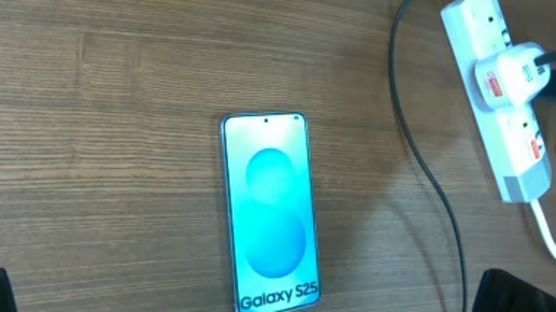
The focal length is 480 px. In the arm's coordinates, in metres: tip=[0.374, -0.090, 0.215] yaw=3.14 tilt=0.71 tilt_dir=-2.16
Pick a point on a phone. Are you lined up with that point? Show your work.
Phone: at (266, 147)
Going straight down, the gripper lands at: (93, 213)
Offset right in the picture ≈ 0.121 m
Offset up in the picture ≈ 0.045 m
Picture right, in the arm's axes = (cos(yaw), sin(yaw)) = (cos(3.14), sin(3.14)) = (-1.000, 0.002)
Picture up, in the arm's axes = (-sin(yaw), cos(yaw)) = (-0.002, -1.000)
Move = offset right × picture right + offset up × picture up = 0.121 × (-1.000, 0.002) + 0.045 × (-0.002, -1.000) = (-0.121, -0.045) m
Goal = tip + move = (0.374, -0.090) + (-0.121, -0.045) = (0.253, -0.135) m
Distance to move = √((-0.121)² + (-0.045)²) = 0.129 m
Lined up (within 0.02 m)? 0.129 ≥ 0.02, so no
